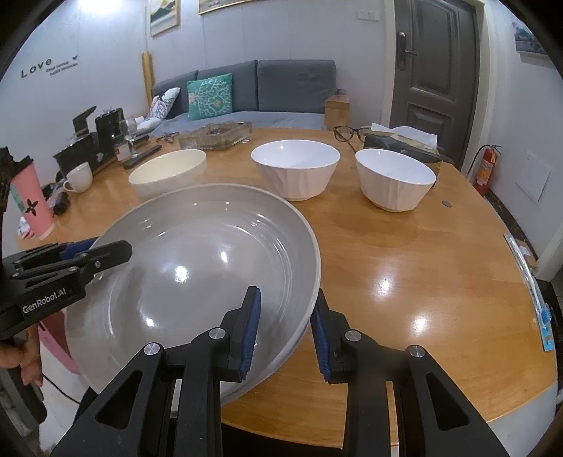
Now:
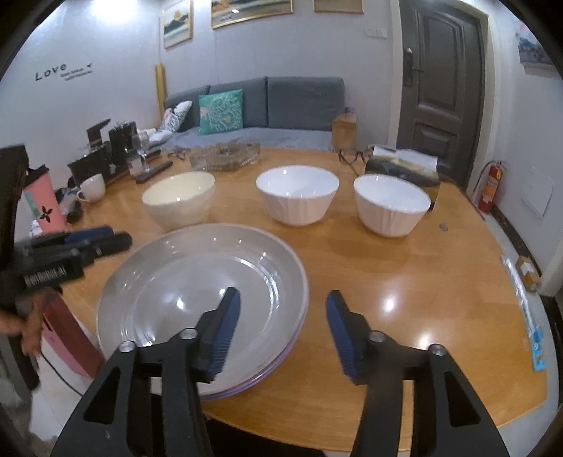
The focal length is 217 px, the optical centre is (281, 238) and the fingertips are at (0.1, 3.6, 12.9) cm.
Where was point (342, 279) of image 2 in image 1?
[351, 255]
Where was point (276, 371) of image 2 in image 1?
[288, 360]
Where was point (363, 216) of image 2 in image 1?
[367, 190]
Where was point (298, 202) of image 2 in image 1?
[298, 174]
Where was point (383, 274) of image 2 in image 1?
[392, 249]
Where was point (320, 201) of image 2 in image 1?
[321, 173]
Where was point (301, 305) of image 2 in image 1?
[315, 280]
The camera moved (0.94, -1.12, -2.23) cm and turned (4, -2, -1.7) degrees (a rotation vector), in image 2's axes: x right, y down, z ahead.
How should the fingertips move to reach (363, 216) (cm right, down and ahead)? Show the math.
Same point in image 1: (367, 190)
Lens distortion: too large to triangulate
Depth ≈ 28.8 cm
Right of the camera ≈ 11.6 cm
Down from the camera ≈ -3.1 cm
Offset = (right, down, depth) - fingertips = (11.6, -3.1, 28.8) - (0.1, 3.6, 12.9) = (11.5, -6.7, 15.9) cm
Would the fingertips close on that exact spot? no
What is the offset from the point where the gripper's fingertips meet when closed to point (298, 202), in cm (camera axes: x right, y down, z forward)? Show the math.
Same point in image 1: (298, 174)
Lens distortion: too large to triangulate
Depth ≈ 26.2 cm
Right of the camera ≈ 2.2 cm
Down from the camera ≈ -4.5 cm
Offset = (right, down, depth) - fingertips = (2.2, -4.5, 26.2) - (0.1, 3.6, 12.9) = (2.1, -8.1, 13.3) cm
Would the fingertips close on that exact spot? no
